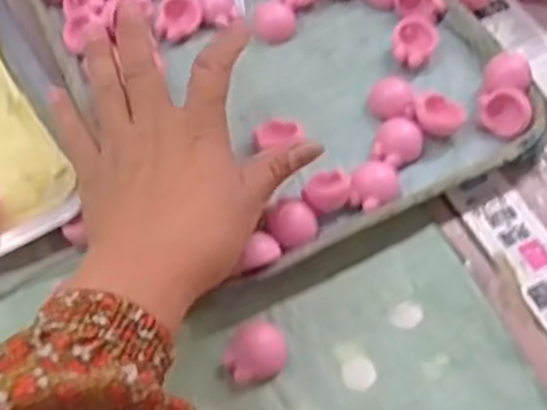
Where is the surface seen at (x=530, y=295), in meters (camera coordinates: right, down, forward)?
(0.141, 0.049, 0.458)

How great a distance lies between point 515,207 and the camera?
485mm

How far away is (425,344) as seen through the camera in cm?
44.3

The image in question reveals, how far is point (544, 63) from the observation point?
0.54 m

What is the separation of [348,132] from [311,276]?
10.1 centimetres

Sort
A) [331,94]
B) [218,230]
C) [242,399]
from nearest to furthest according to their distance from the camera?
[218,230]
[242,399]
[331,94]

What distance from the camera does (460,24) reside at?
538mm

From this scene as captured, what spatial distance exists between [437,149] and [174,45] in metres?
0.19

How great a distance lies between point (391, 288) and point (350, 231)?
3.9 cm

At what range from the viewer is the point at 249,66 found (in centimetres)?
54.0

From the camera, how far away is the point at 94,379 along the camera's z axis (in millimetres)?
296

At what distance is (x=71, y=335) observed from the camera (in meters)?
0.32

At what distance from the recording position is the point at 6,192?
499mm

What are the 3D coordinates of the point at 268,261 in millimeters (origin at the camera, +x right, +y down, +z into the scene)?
(-3, 30, 446)

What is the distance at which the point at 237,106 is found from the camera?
52.4 centimetres

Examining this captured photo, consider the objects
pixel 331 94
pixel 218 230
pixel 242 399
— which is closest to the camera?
pixel 218 230

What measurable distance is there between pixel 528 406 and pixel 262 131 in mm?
212

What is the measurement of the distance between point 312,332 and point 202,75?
0.496ft

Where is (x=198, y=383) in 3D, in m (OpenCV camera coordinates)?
(-0.040, 0.093, 0.434)

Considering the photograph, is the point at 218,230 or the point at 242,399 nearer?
the point at 218,230

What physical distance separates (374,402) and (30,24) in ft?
1.09

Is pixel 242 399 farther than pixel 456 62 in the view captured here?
No
